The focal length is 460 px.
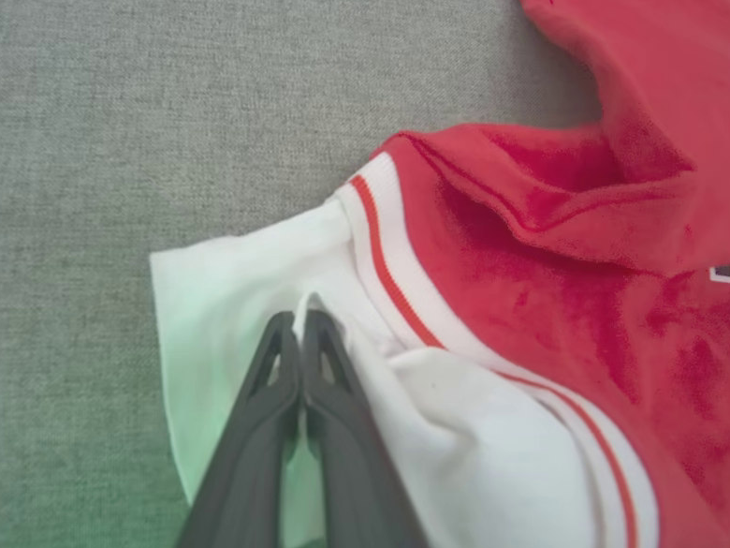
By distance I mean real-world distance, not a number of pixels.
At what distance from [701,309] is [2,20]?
23.2cm

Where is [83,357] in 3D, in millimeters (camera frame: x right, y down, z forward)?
(-65, 19, 99)

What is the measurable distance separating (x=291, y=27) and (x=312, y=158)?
5.0 cm

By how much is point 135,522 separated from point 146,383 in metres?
0.030

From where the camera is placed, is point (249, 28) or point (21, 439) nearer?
point (21, 439)

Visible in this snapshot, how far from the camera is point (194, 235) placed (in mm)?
115

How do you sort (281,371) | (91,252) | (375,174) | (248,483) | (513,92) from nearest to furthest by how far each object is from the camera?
(248,483) → (281,371) → (91,252) → (375,174) → (513,92)

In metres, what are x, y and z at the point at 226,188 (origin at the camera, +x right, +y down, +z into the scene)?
(-0.038, -0.023, 0.122)

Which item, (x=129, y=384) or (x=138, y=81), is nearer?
(x=129, y=384)

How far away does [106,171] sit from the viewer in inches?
4.45

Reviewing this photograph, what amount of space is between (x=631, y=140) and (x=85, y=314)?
15.9 centimetres

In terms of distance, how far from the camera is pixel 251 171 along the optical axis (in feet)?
0.413

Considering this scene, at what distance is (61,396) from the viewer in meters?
0.095

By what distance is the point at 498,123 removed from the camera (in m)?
0.158

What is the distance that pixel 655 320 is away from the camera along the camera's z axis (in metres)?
0.148

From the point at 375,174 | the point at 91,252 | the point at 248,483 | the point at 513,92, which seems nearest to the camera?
the point at 248,483

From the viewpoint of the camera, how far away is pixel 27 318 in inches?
3.82

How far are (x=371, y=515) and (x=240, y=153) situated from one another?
3.95 inches

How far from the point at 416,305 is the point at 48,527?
3.93 inches

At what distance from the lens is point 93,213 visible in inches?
4.29

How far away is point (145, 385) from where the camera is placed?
101 millimetres

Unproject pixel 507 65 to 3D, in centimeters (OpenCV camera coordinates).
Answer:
(5.1, -7.5, 17.0)
